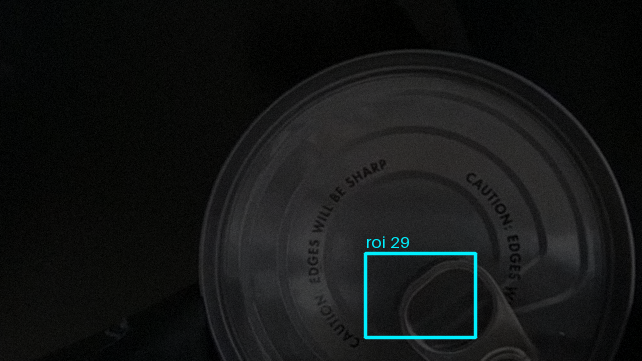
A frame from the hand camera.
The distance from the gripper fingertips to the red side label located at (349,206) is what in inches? 1.4 in
